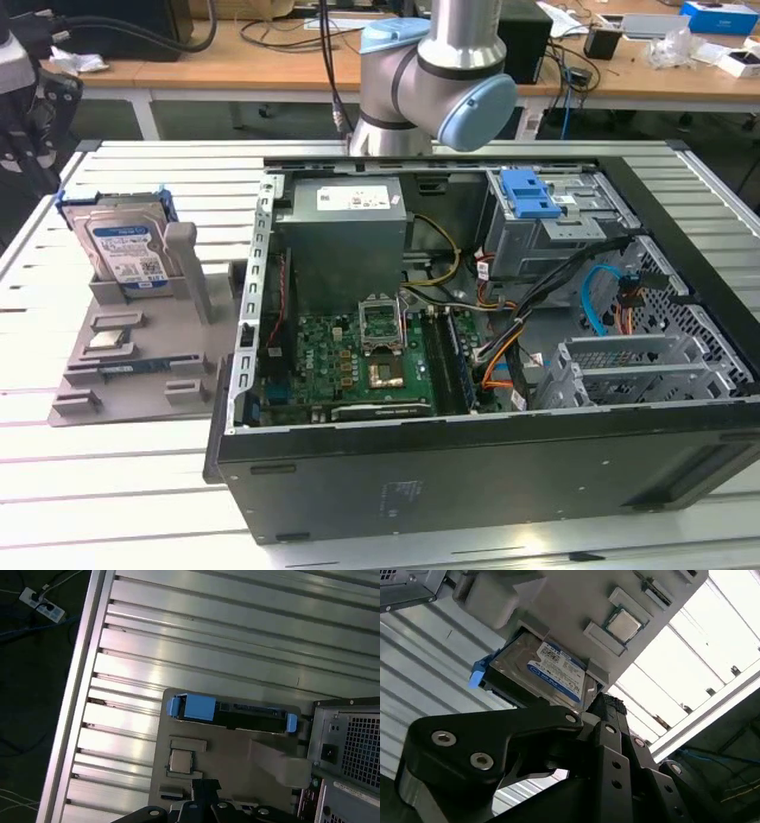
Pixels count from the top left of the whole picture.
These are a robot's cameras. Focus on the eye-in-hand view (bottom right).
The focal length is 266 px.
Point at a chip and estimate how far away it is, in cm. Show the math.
Location: (622, 624)
Opposite edges: (612, 616), (633, 635)
Apparent size = sqrt((633 - 612)^2 + (635 - 616)^2) = 28 px
Real size ≈ 3.3 cm
Depth = focal length * real size / apparent size = 266 * 3.3 / 28 = 31.3 cm
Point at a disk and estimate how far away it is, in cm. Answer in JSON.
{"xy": [552, 668], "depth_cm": 26.6}
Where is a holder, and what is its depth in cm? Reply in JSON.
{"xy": [577, 599], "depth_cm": 30.7}
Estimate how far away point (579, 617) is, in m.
0.318
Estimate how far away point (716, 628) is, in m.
0.326
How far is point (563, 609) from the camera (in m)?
0.314
